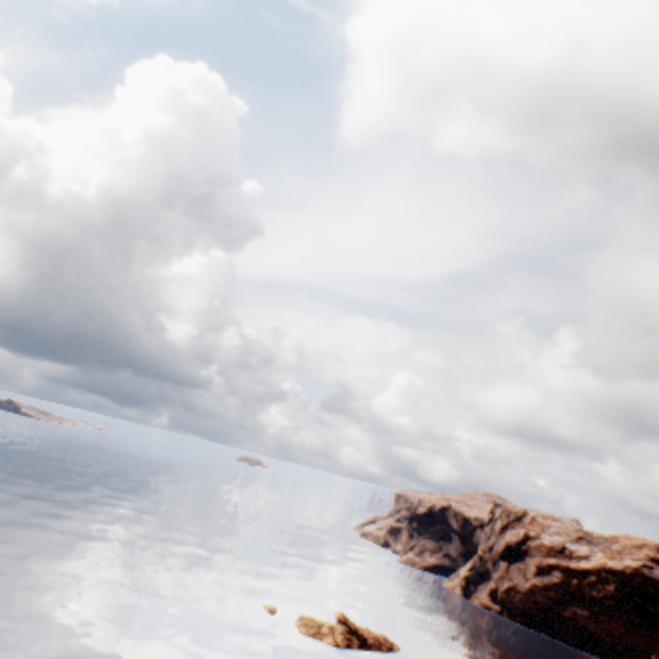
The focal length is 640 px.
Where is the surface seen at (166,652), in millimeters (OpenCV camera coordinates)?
(-12865, 24148, 48188)

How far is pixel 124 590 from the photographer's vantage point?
59808mm

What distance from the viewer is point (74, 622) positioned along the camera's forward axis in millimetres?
48257

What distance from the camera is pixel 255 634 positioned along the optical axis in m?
58.7

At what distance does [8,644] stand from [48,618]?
21.3ft

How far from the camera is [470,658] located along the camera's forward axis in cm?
7213

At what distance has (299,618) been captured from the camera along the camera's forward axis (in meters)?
66.0

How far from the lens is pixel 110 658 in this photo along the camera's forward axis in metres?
44.0

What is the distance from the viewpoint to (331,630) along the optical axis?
212ft

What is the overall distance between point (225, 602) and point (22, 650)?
27516 millimetres

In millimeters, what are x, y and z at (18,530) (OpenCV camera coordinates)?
(-36268, 23128, 69823)

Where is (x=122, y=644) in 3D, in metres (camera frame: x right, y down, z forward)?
(-15.91, 23.29, 47.02)

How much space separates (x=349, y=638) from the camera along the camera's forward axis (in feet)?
209

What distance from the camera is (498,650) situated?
7908 cm
